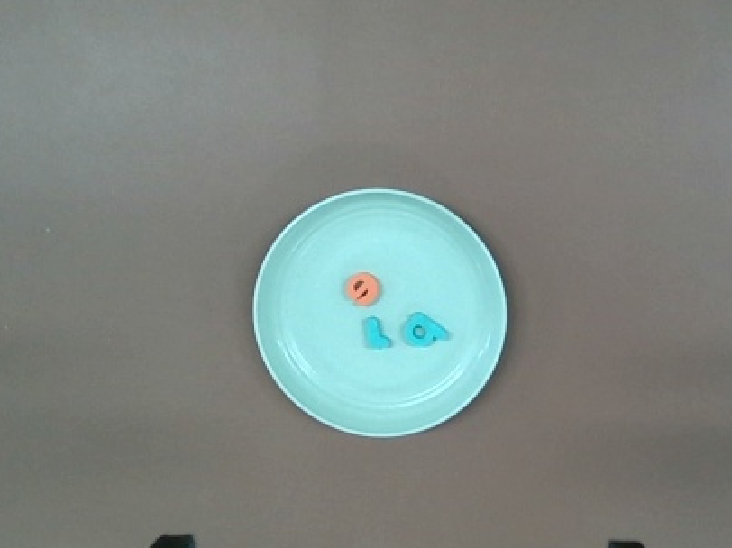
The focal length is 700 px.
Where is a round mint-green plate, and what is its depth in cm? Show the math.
Pixel: (330, 361)
Edge pixels: (255, 313), (505, 313)
Apparent size = 505 - 255 = 250 px
Physical size ≈ 19.7 cm
Depth = focal length * physical size / apparent size = 700 * 19.7 / 250 = 55.2 cm
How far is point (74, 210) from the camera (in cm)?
56.2
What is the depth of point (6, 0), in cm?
53.6
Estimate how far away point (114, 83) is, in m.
0.55
